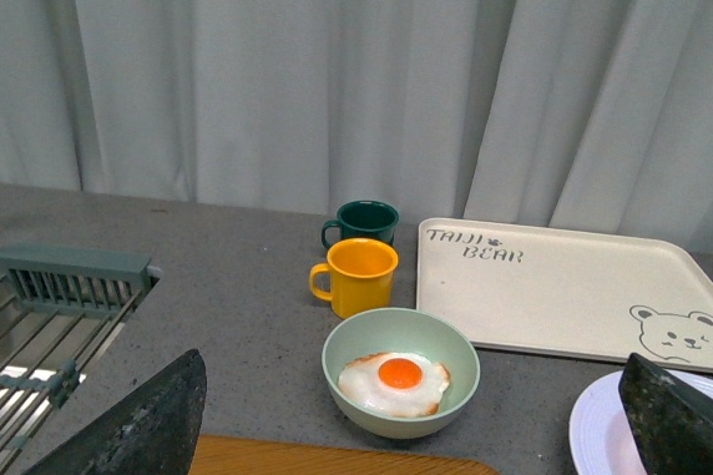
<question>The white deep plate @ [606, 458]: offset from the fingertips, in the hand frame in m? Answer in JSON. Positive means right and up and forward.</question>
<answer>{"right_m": 0.181, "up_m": -0.249, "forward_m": 0.185}</answer>
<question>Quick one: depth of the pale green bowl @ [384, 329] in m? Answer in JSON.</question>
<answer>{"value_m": 0.483}</answer>
